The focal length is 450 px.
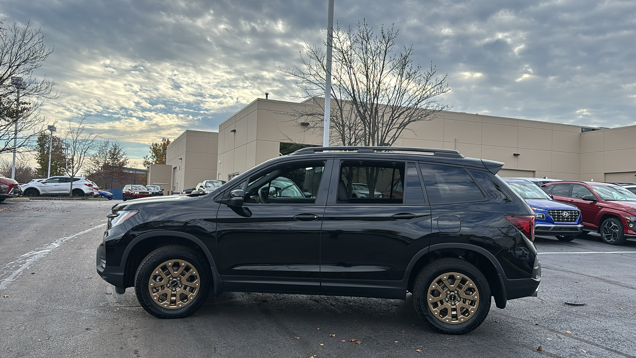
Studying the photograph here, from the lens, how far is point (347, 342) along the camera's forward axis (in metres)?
4.26

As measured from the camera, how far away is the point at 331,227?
463 centimetres

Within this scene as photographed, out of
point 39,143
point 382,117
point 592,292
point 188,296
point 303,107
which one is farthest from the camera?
point 303,107

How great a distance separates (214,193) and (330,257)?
1.47 m

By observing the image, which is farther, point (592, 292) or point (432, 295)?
point (592, 292)

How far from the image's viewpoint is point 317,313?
17.0 ft

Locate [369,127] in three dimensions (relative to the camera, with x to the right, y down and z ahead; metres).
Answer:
(1.93, -1.94, 16.89)

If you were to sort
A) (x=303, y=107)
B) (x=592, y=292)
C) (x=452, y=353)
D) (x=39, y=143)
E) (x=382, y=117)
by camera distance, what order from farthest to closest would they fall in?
(x=303, y=107), (x=39, y=143), (x=382, y=117), (x=592, y=292), (x=452, y=353)

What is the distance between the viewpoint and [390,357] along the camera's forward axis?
3.92 m

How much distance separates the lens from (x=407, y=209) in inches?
184

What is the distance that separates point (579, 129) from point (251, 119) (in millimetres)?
28717

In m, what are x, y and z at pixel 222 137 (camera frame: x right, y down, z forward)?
(-9.33, -4.07, 43.81)

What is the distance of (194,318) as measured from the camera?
487cm

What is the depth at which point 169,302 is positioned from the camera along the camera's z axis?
15.7 feet

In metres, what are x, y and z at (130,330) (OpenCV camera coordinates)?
(-1.84, 1.49, 4.41)

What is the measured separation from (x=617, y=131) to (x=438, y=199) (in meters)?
39.5

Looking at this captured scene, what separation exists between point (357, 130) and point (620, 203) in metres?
9.92

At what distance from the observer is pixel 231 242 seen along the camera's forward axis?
4742 mm

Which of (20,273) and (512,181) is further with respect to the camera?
(512,181)

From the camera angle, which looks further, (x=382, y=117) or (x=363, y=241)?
(x=382, y=117)

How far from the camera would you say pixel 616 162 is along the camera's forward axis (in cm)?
3647

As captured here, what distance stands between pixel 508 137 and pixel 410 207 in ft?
117

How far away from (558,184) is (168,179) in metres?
59.9
